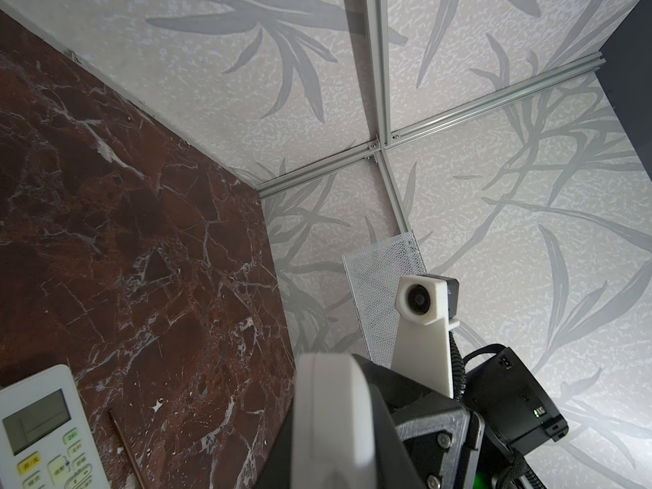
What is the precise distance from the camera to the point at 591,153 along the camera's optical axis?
644 mm

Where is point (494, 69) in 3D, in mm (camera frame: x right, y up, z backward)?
(392, 382, -616)

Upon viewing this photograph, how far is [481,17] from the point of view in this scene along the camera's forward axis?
19.10 inches

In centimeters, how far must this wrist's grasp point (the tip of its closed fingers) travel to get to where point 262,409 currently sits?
49.2

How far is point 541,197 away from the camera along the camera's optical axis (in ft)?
2.171

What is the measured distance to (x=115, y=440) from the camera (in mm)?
273

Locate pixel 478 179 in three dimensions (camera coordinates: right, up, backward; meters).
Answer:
(0.405, 0.160, -0.705)

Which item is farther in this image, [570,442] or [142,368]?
[570,442]

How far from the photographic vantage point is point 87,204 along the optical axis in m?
0.315

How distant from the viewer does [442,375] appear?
0.627ft

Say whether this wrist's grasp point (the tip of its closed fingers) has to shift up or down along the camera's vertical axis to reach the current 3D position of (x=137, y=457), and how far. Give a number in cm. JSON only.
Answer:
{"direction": "down", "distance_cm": 14.9}

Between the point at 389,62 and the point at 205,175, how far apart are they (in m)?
0.417

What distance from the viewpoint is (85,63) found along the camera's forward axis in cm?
38.4

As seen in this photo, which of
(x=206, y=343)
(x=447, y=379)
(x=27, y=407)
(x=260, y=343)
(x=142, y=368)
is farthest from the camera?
(x=260, y=343)

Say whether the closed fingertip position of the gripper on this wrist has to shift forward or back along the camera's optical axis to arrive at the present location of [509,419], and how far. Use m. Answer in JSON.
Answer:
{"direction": "forward", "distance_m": 0.117}

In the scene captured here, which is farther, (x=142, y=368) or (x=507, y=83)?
(x=507, y=83)

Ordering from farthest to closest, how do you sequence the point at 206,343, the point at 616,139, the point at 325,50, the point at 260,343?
1. the point at 616,139
2. the point at 260,343
3. the point at 325,50
4. the point at 206,343

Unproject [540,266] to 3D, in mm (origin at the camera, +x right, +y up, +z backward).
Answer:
(524, -50, -642)

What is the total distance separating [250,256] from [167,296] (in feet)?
0.867

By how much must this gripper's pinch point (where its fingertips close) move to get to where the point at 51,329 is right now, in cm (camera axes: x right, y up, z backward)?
(-24.3, -1.8, -15.9)

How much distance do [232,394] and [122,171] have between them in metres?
0.341

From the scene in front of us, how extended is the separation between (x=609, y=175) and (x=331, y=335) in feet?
2.573

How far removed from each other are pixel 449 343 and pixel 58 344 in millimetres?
329

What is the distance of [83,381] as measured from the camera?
10.36 inches

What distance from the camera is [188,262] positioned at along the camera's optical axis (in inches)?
17.34

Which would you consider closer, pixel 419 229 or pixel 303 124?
pixel 303 124

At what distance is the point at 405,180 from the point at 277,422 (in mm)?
621
